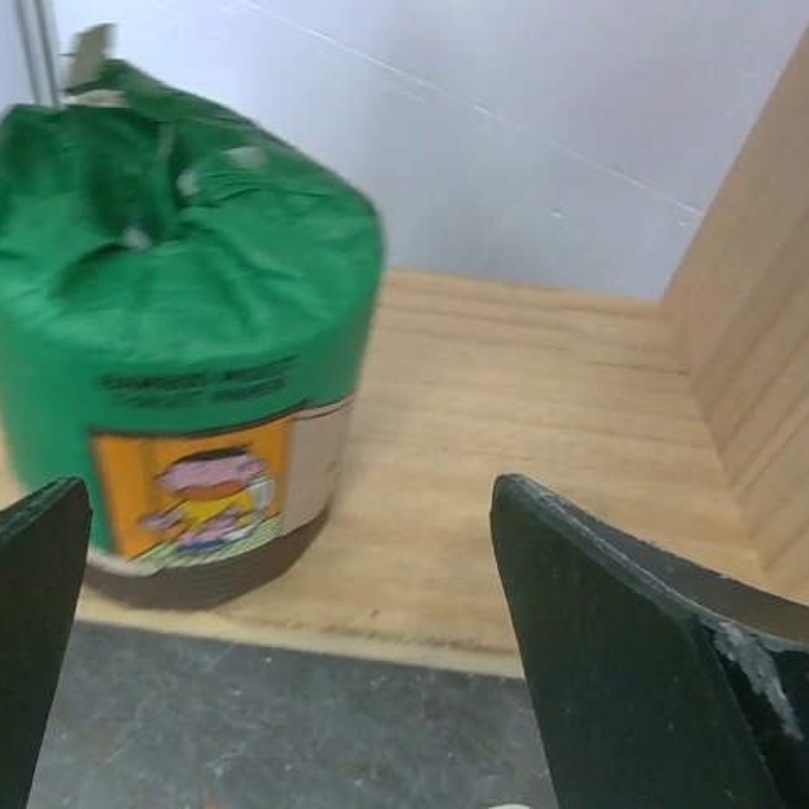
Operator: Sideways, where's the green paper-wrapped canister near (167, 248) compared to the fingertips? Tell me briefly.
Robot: 2.8 cm to the left, more or less.
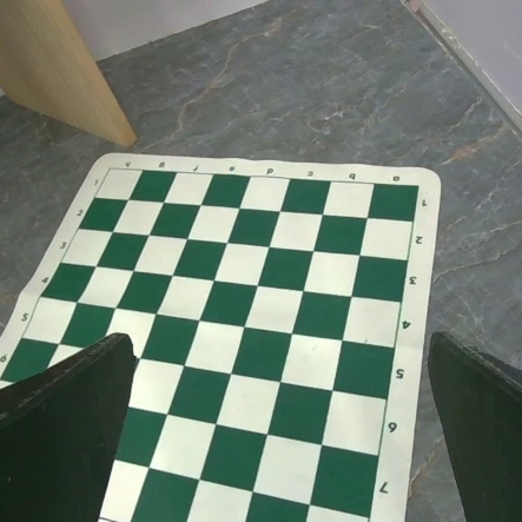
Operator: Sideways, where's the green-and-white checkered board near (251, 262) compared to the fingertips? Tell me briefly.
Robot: 2.6 cm to the left, more or less.
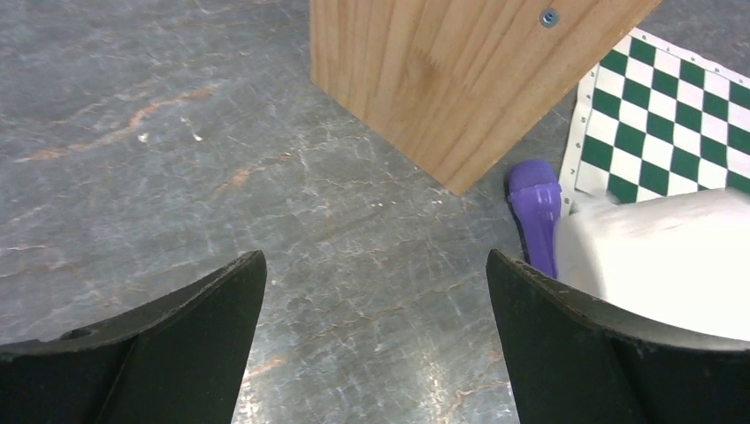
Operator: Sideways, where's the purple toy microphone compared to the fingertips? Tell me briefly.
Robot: 13.9 cm to the right, more or less.
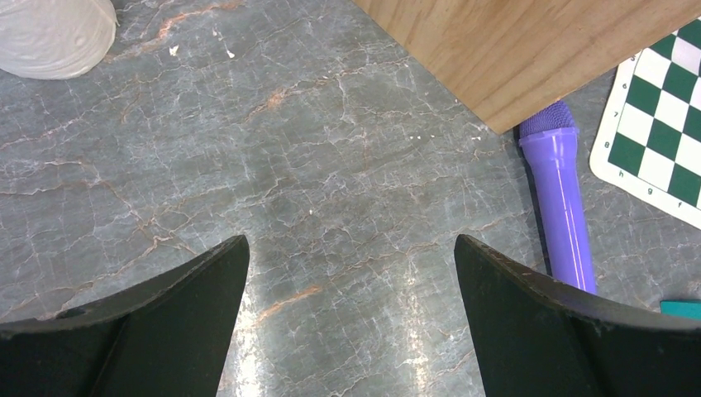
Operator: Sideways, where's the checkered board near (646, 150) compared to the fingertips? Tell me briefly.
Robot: 30.8 cm to the right, more or less.
